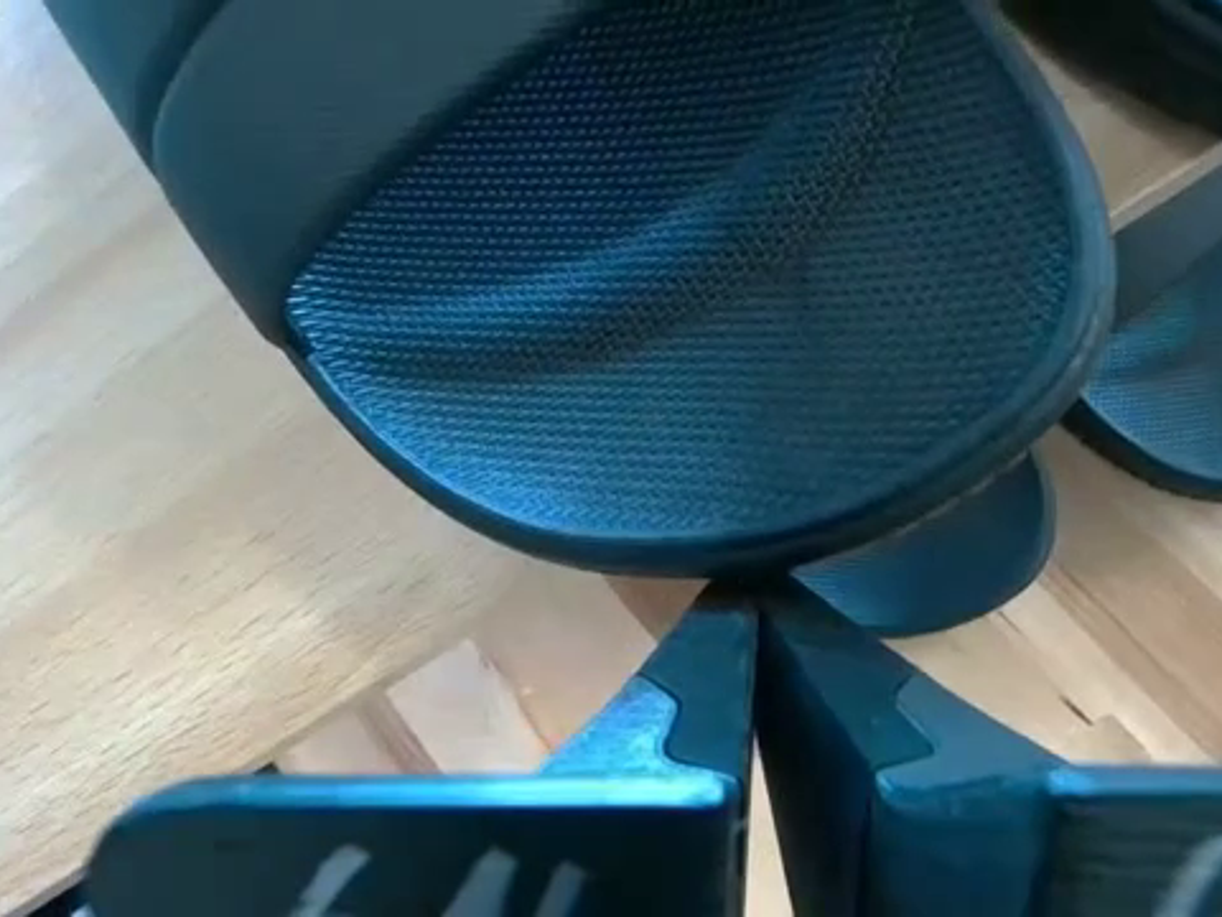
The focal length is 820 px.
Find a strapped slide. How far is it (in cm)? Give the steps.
Location: (665, 253)
Endpoints: (230, 287), (1111, 287)
Size in pixels = 1111 - 230 = 881 px
Real size ≈ 11.7 cm
Depth = focal length × real size / size in pixels = 820 × 11.7 / 881 = 10.9 cm
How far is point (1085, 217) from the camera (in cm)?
9.2
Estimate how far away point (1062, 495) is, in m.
0.24
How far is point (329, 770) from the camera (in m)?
0.29
